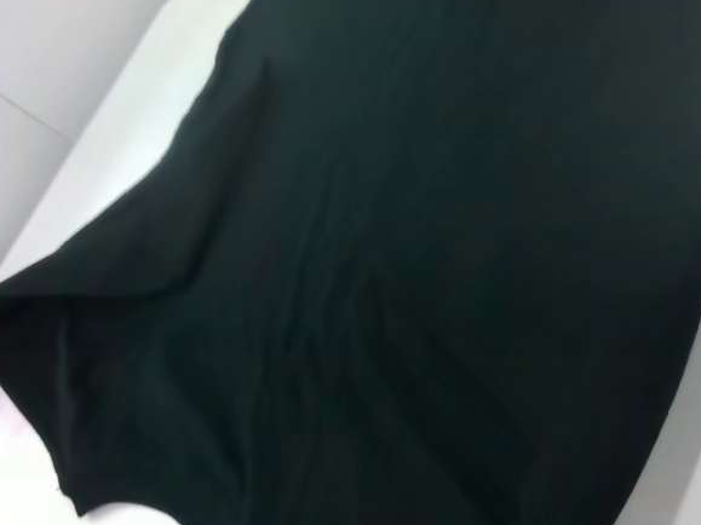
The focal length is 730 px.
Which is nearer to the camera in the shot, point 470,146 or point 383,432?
point 383,432

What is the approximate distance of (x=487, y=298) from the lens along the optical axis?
11.51 inches

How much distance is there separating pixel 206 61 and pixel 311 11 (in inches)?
6.29

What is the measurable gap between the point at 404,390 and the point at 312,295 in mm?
89

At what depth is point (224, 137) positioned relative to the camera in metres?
0.538

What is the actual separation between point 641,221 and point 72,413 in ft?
1.211

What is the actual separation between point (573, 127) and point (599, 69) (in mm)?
30

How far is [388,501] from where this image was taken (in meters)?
0.276

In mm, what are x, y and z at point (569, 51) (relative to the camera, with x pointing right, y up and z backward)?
(100, 96, -334)

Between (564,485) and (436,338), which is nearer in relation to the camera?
(564,485)

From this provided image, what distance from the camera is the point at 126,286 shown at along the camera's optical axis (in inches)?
20.21

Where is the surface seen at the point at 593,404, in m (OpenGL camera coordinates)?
(0.081, -0.047, -0.244)

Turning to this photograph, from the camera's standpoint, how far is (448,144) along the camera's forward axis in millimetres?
360

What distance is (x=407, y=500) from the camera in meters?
0.269

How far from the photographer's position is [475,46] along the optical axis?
386 millimetres

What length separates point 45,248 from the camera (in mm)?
733

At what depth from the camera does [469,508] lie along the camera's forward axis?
0.250 meters

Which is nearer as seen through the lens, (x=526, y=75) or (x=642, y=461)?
(x=642, y=461)

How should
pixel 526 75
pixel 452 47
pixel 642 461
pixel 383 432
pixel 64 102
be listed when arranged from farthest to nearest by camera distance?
pixel 64 102, pixel 452 47, pixel 526 75, pixel 383 432, pixel 642 461

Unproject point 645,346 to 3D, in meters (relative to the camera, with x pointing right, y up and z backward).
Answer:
(0.098, -0.028, -0.242)

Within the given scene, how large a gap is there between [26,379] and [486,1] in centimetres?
41.6

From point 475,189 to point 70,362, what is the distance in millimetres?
325

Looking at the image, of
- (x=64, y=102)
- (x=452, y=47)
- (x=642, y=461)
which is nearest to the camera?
(x=642, y=461)
